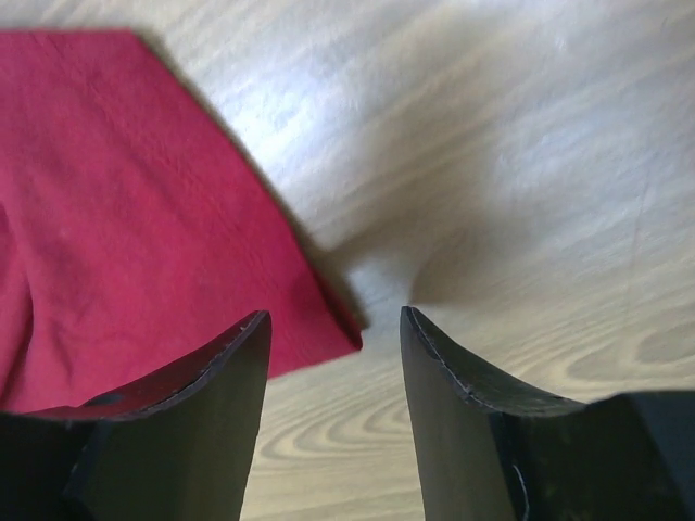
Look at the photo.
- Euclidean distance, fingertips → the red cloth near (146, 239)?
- 83 millimetres
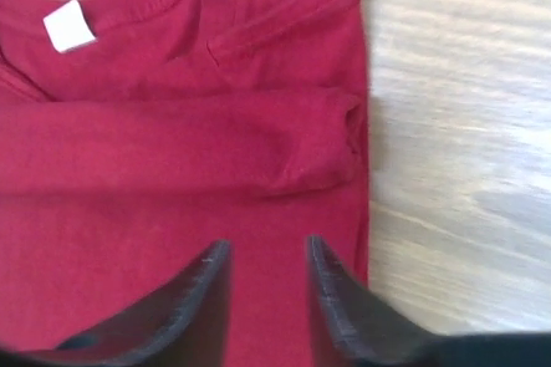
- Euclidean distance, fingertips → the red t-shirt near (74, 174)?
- 139 millimetres
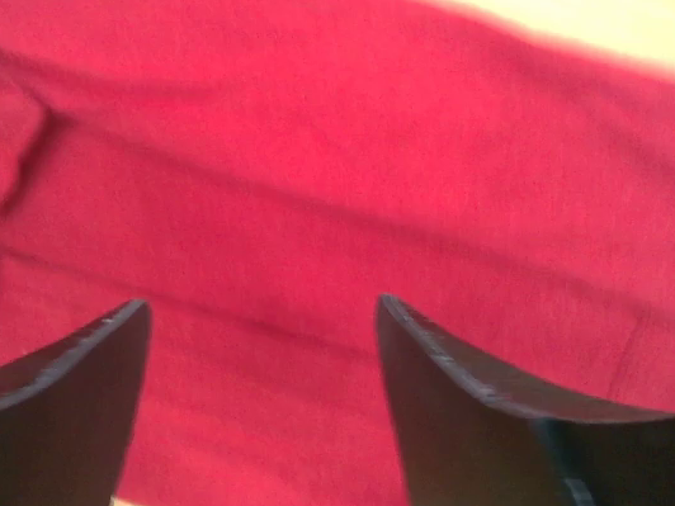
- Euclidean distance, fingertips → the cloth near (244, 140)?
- 113 millimetres
